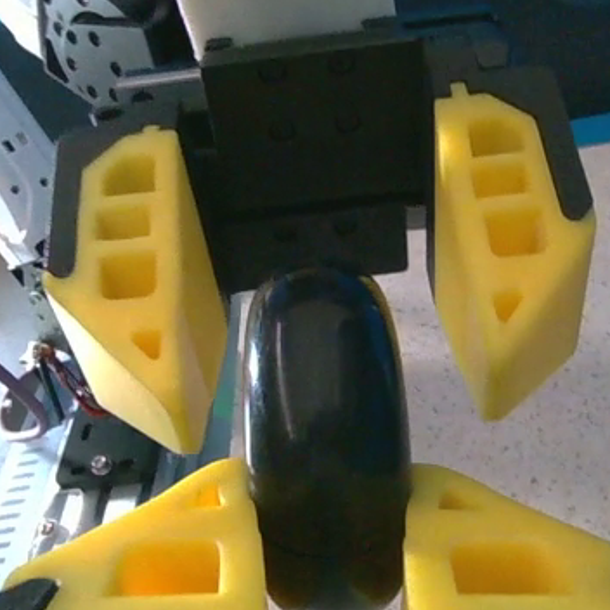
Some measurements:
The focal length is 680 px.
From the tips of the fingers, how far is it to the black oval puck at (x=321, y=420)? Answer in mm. The Euclidean distance from the gripper fingertips to the black oval puck at (x=321, y=420) is 24 mm.
